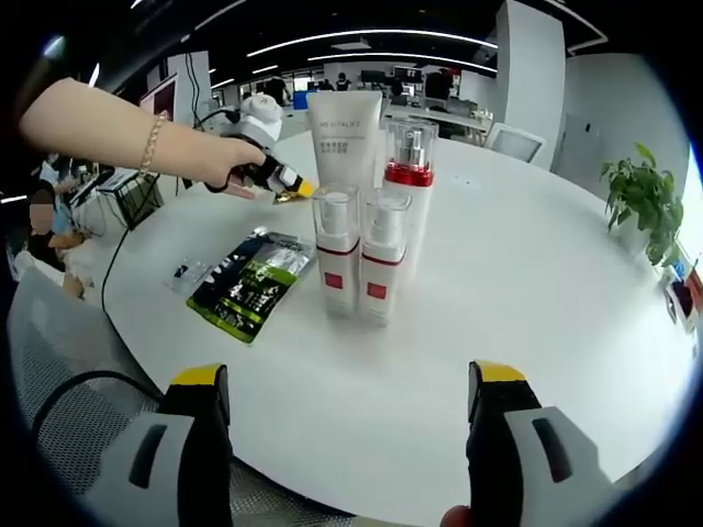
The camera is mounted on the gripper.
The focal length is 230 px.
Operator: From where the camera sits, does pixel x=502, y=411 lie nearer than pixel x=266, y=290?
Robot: Yep
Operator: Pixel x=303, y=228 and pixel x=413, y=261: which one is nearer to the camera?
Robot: Pixel x=413, y=261
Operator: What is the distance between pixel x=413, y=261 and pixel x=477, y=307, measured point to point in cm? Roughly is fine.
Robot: Approx. 9 centimeters
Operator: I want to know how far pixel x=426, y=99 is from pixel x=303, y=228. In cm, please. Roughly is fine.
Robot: Approx. 384 centimeters
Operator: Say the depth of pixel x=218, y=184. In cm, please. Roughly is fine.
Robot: Approx. 25 centimeters
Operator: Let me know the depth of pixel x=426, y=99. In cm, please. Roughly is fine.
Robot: Approx. 286 centimeters
